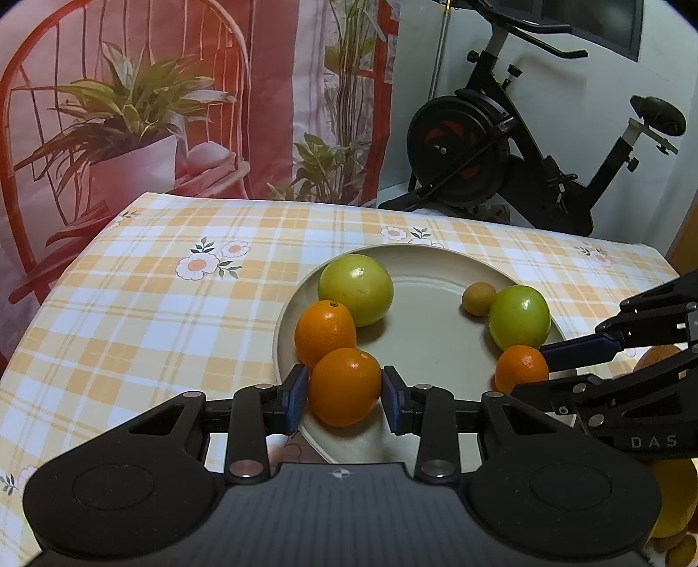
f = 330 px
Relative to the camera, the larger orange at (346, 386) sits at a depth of one hundred forty-one millimetres.
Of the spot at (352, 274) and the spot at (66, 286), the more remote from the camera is the spot at (66, 286).
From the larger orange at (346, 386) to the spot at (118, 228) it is three hundred thirty millimetres.
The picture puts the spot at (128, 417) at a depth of one hundred fifty-seven millimetres.
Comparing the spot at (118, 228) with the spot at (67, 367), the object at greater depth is the spot at (118, 228).
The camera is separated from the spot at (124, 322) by two hundred eleven millimetres.
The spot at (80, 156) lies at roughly two hundred eighty-six millimetres from the camera.
